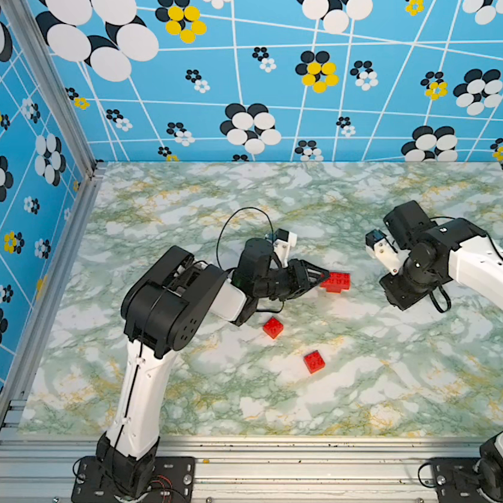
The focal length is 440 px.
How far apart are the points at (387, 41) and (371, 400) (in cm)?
74.9
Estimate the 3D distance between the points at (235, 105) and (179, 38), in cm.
20.9
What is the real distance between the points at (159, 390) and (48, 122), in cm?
74.4
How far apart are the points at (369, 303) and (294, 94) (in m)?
0.53
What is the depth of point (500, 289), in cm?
54.3
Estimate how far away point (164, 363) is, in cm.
59.3
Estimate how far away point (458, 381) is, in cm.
85.8
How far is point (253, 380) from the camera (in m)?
0.86
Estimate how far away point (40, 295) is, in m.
1.03
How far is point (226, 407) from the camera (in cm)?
83.3
